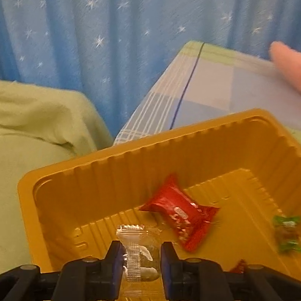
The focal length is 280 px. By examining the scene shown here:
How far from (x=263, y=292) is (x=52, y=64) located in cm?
94.9

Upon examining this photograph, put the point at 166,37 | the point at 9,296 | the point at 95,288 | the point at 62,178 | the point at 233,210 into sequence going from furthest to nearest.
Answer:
the point at 166,37
the point at 233,210
the point at 62,178
the point at 95,288
the point at 9,296

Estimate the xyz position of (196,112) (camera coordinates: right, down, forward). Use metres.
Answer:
(0.067, -0.056, 0.405)

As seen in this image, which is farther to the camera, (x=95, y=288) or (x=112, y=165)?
(x=112, y=165)

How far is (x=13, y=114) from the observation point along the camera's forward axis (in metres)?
0.807

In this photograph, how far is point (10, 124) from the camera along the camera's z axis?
84.2 centimetres

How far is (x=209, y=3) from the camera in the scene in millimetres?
589

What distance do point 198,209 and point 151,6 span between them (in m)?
0.580

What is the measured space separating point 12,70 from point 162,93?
720mm

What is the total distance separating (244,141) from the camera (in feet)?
1.006

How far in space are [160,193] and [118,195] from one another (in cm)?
4.0

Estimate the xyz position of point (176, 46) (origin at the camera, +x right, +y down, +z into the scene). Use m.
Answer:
(0.067, -0.271, 0.700)

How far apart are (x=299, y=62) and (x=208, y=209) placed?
0.355 m

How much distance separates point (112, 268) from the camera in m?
0.100

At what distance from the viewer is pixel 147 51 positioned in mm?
739

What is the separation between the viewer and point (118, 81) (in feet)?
2.697

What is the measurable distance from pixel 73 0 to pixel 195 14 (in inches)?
12.62

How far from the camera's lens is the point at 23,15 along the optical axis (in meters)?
0.755

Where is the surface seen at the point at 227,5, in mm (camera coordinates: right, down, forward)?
(176, -337, 575)

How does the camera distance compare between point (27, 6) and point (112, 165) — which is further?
point (27, 6)

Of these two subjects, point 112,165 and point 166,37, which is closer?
point 112,165

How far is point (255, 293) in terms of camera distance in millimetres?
75

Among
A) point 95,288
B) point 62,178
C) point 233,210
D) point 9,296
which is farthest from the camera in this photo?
point 233,210
